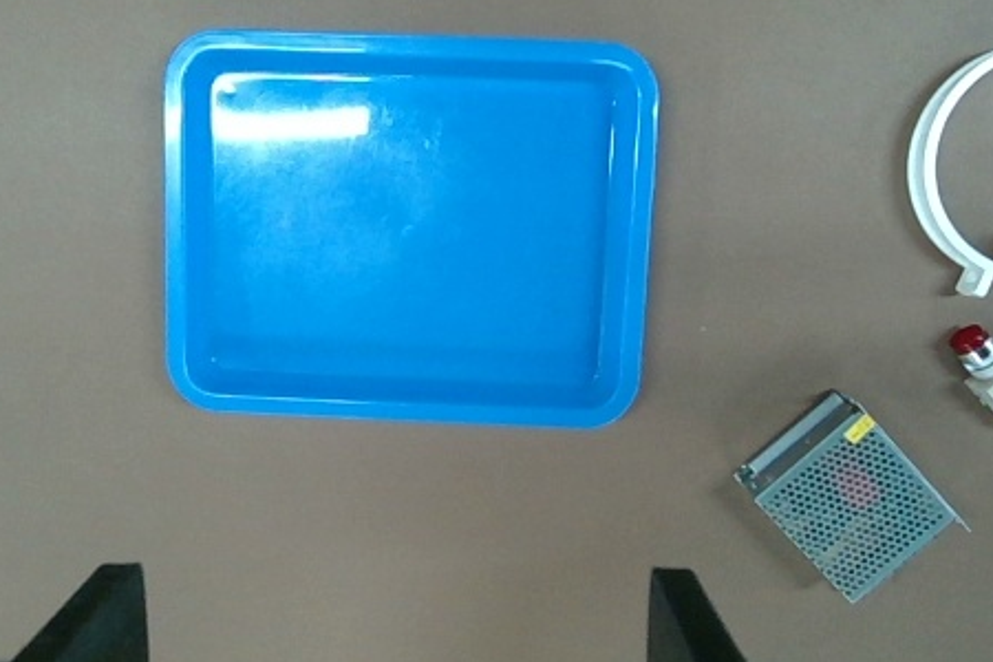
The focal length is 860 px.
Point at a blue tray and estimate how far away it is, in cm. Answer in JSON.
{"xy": [407, 228], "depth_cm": 61.4}
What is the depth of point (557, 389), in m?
0.622
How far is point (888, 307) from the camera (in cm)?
61.6
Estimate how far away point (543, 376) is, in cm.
62.6
